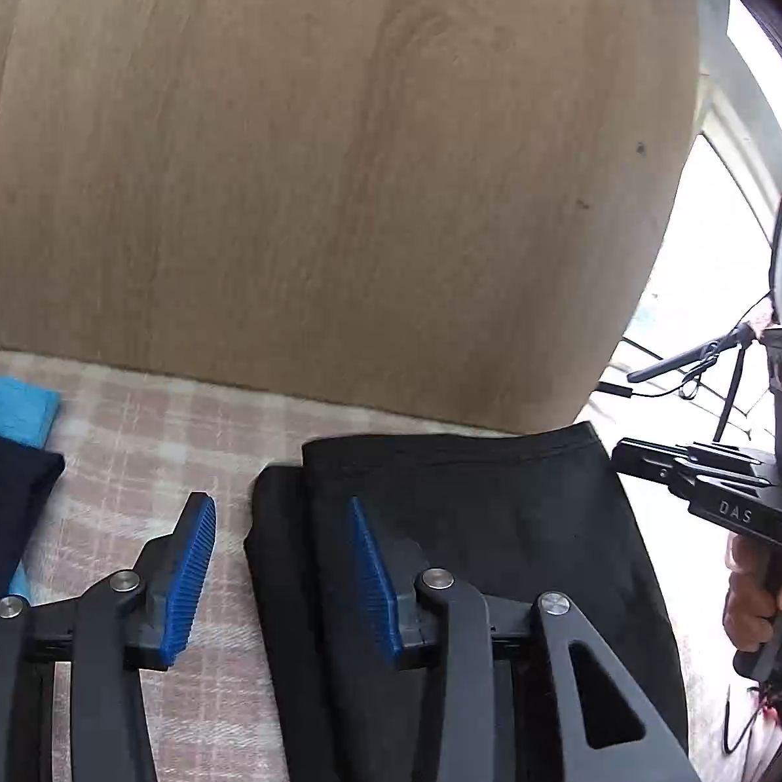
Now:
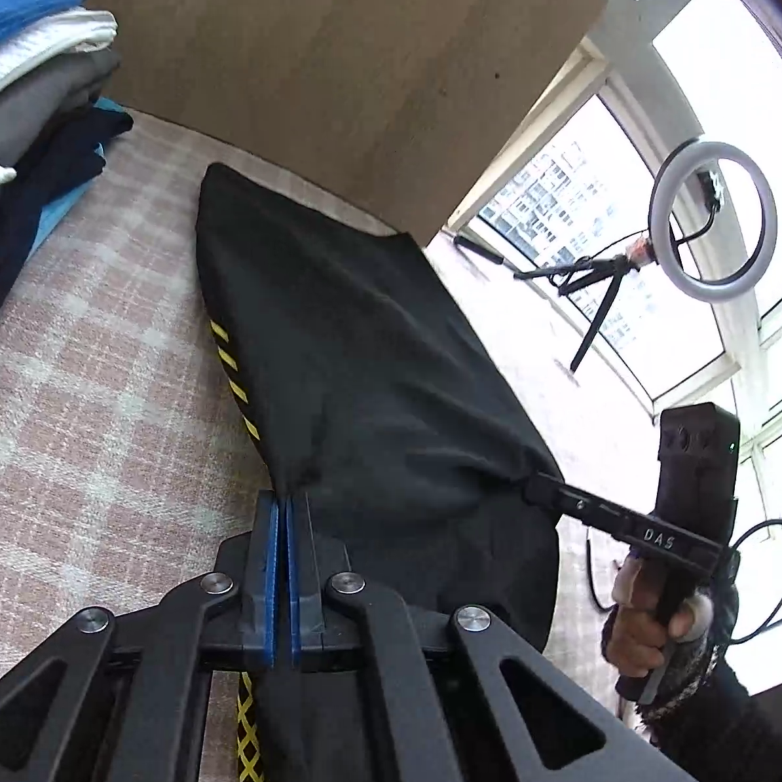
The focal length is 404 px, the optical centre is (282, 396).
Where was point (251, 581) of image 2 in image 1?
on the gripper
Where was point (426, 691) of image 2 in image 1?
on the gripper
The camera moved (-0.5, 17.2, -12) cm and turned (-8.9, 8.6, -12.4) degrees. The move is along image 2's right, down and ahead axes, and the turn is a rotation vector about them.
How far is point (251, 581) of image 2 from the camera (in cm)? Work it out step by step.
Same point in image 1: it moves with the camera, so can't triangulate
Estimated depth ≈ 7.8 cm
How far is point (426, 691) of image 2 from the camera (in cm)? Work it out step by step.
Same point in image 1: it moves with the camera, so can't triangulate
Estimated depth ≈ 4.6 cm
